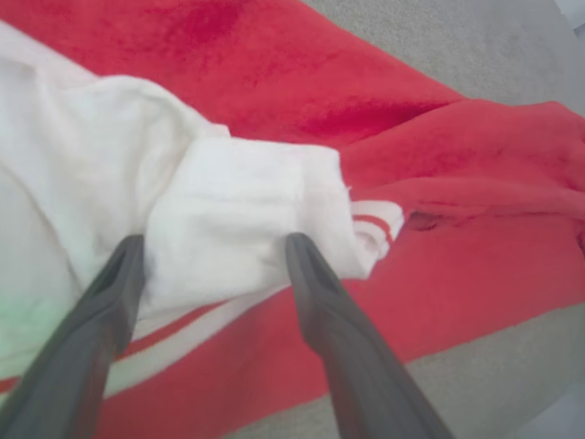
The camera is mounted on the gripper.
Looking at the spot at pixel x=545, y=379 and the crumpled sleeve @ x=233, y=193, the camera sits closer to the crumpled sleeve @ x=233, y=193.
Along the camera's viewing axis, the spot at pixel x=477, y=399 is 21.8 centimetres out.
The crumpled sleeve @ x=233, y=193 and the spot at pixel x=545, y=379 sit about 26.2 centimetres from each other.
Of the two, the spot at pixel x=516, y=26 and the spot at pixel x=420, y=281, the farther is the spot at pixel x=516, y=26.
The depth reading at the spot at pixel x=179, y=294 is 10.1 centimetres.
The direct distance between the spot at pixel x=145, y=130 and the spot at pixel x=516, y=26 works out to 29.8 centimetres.
